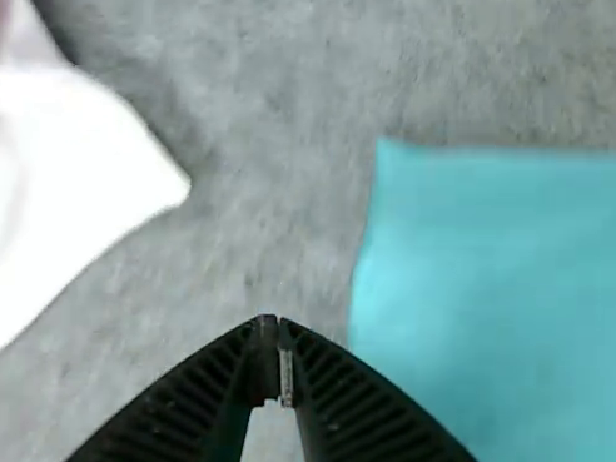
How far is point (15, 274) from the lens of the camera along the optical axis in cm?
17.8

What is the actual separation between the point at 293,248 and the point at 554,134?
0.09m

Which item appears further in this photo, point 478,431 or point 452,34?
point 478,431

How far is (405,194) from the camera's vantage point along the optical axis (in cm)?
18.3

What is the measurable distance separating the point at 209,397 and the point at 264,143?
9.7cm

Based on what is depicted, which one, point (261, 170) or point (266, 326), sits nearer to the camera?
point (266, 326)

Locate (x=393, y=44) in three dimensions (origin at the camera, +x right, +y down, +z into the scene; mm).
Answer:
(26, -56, 174)

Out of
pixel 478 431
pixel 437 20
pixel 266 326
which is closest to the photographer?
pixel 266 326

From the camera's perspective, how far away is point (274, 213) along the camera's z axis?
0.19m

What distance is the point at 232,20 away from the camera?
0.17 m

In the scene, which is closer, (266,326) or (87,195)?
(266,326)

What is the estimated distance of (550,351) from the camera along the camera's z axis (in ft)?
0.65

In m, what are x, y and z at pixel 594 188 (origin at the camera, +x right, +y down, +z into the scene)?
(0.091, -0.014, 0.184)

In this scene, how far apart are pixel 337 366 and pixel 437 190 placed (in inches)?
3.58

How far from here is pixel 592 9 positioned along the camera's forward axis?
0.17 m

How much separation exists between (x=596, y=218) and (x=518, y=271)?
29 mm

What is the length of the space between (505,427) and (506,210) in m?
0.08

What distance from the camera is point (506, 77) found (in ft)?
0.58

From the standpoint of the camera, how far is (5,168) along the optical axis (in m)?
0.17

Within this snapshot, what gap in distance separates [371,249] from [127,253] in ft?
0.26

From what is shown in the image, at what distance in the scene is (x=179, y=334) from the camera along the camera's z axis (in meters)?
0.20

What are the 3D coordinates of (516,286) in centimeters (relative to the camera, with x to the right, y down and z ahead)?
(6.9, 1.8, 19.1)

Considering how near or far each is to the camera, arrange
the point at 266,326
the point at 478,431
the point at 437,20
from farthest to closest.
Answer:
the point at 478,431, the point at 437,20, the point at 266,326
